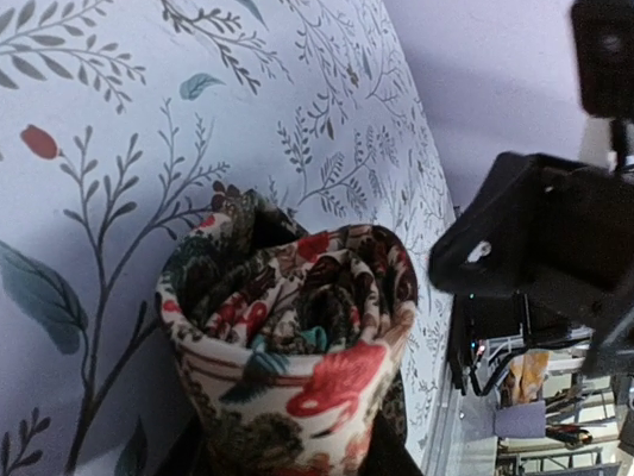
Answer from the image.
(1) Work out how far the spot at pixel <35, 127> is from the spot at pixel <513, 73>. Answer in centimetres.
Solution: Straight line: 58 cm.
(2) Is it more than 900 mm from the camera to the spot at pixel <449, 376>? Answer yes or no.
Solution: No.
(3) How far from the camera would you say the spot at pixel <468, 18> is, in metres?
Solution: 0.48 m, roughly.
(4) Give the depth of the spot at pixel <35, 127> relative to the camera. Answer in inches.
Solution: Roughly 3 in from the viewpoint.
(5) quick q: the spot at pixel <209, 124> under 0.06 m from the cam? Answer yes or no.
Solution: No.
